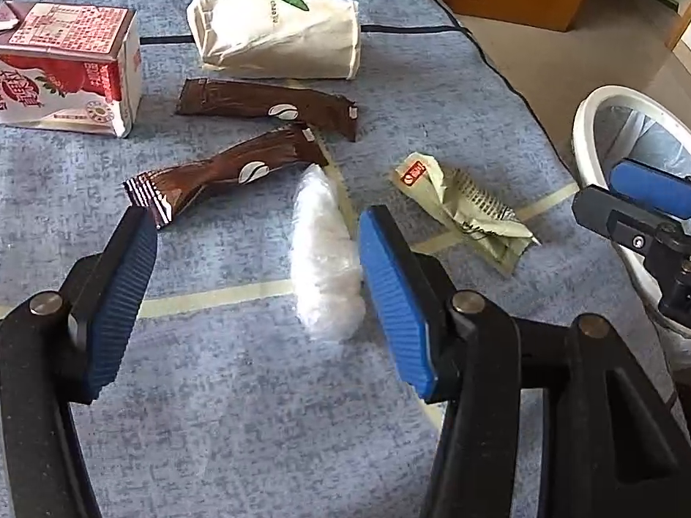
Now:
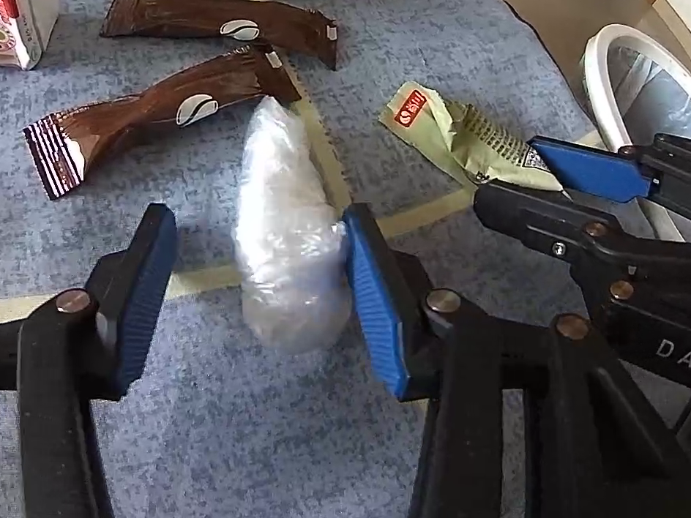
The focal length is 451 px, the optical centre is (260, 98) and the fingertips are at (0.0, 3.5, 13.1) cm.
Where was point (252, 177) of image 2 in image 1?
[302, 218]
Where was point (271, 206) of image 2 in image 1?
[316, 238]
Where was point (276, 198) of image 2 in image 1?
[319, 233]
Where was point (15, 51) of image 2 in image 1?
[111, 124]
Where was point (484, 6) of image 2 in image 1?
[482, 82]
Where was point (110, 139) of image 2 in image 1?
[190, 192]
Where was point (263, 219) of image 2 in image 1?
[310, 247]
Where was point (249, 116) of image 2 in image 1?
[294, 177]
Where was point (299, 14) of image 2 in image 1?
[327, 99]
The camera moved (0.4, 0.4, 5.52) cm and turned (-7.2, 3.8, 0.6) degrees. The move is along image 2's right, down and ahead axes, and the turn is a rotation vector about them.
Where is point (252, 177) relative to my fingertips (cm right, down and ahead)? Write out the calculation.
Match in image 1: (302, 218)
Lens distortion: too large to triangulate
Estimated depth ≈ 12.1 cm
Right of the camera = (x − centre x) × depth / focal length = (252 − 260) × 12.1 / 451 = -0.2 cm
Down from the camera = (y − centre y) × depth / focal length = (177 − 98) × 12.1 / 451 = 2.1 cm
Offset = (right, down, depth) − fingertips = (-0.2, 2.1, 12.1) − (0.0, 3.5, 13.1) = (-0.2, -1.4, -1.0) cm
If I closed now, would that point be between the fingertips? maybe
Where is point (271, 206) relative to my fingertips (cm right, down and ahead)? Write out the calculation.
Match in image 1: (316, 238)
Lens distortion: too large to triangulate
Estimated depth ≈ 11.2 cm
Right of the camera = (x − centre x) × depth / focal length = (271 − 260) × 11.2 / 451 = 0.3 cm
Down from the camera = (y − centre y) × depth / focal length = (206 − 98) × 11.2 / 451 = 2.7 cm
Offset = (right, down, depth) − fingertips = (0.3, 2.7, 11.2) − (0.0, 3.5, 13.1) = (0.3, -0.8, -1.9) cm
If I closed now, would that point be between the fingertips? maybe
